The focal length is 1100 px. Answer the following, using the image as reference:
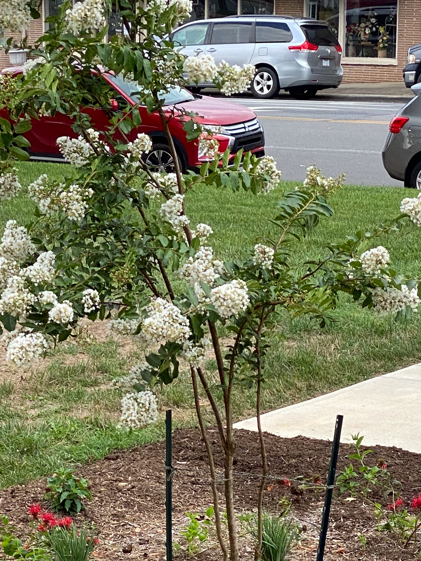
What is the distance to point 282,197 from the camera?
12.4ft

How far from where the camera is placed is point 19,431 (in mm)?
5647

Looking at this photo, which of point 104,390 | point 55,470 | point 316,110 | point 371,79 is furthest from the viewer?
point 371,79

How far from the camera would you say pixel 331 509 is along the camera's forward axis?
4652mm

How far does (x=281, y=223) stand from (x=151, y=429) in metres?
2.04

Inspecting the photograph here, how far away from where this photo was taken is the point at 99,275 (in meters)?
3.31

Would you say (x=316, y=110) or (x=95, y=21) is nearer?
(x=95, y=21)

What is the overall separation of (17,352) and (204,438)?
873 millimetres

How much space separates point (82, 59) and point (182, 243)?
621mm

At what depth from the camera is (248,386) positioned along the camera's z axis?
3968 mm

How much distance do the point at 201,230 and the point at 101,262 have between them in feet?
1.19

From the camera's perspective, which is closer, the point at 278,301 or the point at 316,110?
the point at 278,301

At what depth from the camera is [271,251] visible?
3.41 metres

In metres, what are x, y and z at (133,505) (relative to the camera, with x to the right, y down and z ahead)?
(-0.32, 0.95, 4.63)

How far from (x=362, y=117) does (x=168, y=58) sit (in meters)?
19.3

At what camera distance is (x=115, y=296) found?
3341mm

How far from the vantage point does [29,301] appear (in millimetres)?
2998

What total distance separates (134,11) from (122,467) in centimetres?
246

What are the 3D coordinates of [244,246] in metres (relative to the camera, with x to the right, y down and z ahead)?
(0.29, -0.29, 9.36)

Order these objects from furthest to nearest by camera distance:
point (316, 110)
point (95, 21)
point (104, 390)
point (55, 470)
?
1. point (316, 110)
2. point (104, 390)
3. point (55, 470)
4. point (95, 21)

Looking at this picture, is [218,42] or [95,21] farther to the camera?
[218,42]

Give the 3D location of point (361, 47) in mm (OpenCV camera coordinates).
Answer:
(4334, -6695, 31399)

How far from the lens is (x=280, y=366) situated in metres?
6.78
